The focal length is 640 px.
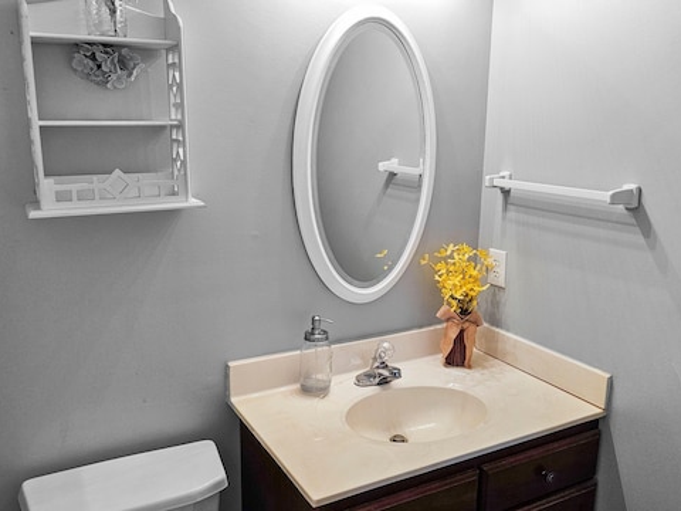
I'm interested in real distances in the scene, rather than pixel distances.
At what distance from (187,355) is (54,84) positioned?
68 cm

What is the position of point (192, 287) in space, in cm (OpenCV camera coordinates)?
(-36, 8, 154)

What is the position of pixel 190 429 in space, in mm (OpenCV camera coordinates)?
(-375, 435, 1603)

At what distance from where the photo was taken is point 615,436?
160 cm

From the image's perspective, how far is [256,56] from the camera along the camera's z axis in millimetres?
1515

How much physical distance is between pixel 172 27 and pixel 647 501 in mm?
1519

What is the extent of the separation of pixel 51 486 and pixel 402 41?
136 cm

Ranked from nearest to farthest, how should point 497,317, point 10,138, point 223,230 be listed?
1. point 10,138
2. point 223,230
3. point 497,317

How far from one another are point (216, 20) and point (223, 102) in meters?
0.18

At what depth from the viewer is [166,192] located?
1.40 metres

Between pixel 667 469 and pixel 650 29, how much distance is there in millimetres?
985

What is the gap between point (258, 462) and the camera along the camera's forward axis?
152 centimetres

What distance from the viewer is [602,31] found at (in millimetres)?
1529

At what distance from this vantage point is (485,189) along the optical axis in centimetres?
192

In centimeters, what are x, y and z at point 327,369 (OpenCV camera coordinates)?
(-4, 30, 168)

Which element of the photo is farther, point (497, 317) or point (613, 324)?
point (497, 317)

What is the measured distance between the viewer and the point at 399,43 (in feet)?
5.62

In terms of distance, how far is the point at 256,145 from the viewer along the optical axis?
1.56 meters

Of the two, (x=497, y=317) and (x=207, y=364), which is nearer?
(x=207, y=364)

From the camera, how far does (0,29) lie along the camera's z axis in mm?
1256

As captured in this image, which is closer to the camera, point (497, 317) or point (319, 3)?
point (319, 3)

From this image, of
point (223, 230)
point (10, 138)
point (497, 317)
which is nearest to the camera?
point (10, 138)

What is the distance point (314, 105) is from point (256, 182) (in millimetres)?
239
